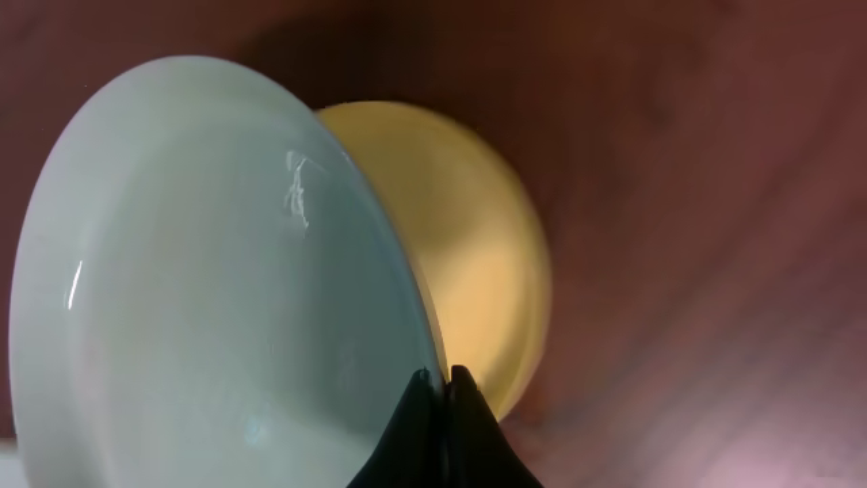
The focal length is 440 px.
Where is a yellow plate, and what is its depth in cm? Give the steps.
Position in the image: (443, 182)
Edge pixels: (395, 103), (533, 369)
Apparent size = √((533 - 395)² + (369 - 103)²) = 300 px
Real size ≈ 14.7 cm
Depth = focal length × real size / apparent size = 440 × 14.7 / 300 = 21.6 cm
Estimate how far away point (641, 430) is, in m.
0.192
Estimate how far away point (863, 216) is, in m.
0.168
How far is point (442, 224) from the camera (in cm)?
21.1
